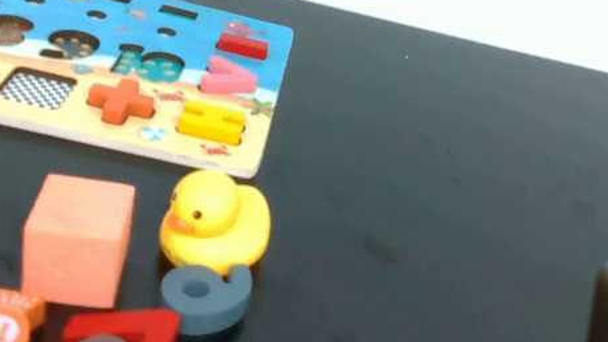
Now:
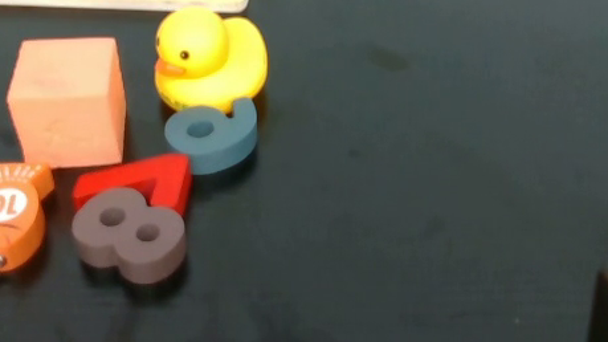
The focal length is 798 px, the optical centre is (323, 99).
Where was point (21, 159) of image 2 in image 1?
[19, 287]
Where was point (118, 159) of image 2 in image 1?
[110, 304]
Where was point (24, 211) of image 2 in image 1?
[14, 341]
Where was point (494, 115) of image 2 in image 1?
[474, 327]
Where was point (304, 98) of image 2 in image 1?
[296, 275]
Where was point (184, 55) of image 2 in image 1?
[197, 214]
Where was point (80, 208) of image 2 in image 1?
out of view
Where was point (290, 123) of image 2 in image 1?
[280, 298]
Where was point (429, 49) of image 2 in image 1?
[420, 249]
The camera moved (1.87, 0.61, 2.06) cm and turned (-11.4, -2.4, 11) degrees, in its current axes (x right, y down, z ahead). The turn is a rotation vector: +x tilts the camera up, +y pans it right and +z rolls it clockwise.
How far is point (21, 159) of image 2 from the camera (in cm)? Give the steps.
Same point in image 1: (19, 287)
Lens distortion: small
Corrected for the turn = (19, 287) rotated by (11.4, 2.4, -11) degrees = (90, 173)
Disparity in x = 90 - 21 = 69 px
Pixels from centre = 90 - 323 = -233 px
Depth = (focal length * move right - pixels from centre * move ahead) / disparity = (798 * 1.87 - (-233) * 2.06) / 69 = (1492.26 - (-479.98)) / 69 = 1972.24 / 69 = 28.6 cm
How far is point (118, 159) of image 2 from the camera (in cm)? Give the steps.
Same point in image 1: (110, 304)
Lens distortion: small
Corrected for the turn = (110, 304) rotated by (11.4, 2.4, -11) degrees = (178, 172)
Disparity in x = 178 - 118 = 60 px
Pixels from centre = 178 - 323 = -145 px
Depth = (focal length * move right - pixels from centre * move ahead) / disparity = (798 * 1.87 - (-145) * 2.06) / 60 = (1492.26 - (-298.7)) / 60 = 1790.96 / 60 = 29.8 cm
